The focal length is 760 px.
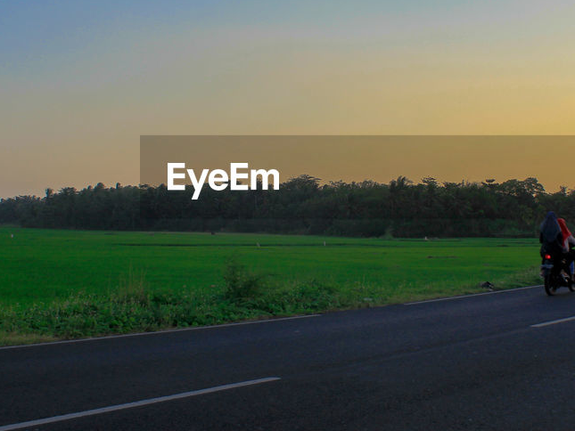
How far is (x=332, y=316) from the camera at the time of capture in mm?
15179

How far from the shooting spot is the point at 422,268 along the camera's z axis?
37.7 metres

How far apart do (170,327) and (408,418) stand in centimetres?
769

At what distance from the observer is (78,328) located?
13050 millimetres

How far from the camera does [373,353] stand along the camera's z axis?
10209 mm

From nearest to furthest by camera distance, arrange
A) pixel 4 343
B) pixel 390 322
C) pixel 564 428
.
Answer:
pixel 564 428 → pixel 4 343 → pixel 390 322

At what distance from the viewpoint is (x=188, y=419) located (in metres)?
6.68

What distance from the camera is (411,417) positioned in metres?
6.78

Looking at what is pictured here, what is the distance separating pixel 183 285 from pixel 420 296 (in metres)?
10.3

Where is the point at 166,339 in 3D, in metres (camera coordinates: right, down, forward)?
(-1.86, 1.91, 11.93)

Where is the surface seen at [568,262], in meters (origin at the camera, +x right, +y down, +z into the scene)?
(7.09, 1.18, 19.12)

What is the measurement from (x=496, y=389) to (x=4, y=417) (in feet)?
15.6

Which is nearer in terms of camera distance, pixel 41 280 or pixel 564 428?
pixel 564 428

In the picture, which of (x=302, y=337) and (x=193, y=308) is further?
(x=193, y=308)

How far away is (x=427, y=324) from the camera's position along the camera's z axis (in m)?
13.4

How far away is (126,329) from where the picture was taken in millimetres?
13327

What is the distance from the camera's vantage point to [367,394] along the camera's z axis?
25.2 ft

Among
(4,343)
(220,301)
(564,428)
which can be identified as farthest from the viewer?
(220,301)

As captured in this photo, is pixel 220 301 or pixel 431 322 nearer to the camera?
pixel 431 322

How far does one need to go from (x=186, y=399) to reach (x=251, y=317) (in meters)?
7.61

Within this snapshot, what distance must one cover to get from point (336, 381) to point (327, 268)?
1168 inches

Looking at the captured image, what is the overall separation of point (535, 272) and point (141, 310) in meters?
16.2

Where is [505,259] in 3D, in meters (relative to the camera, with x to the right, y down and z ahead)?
(13.39, 2.72, 46.71)
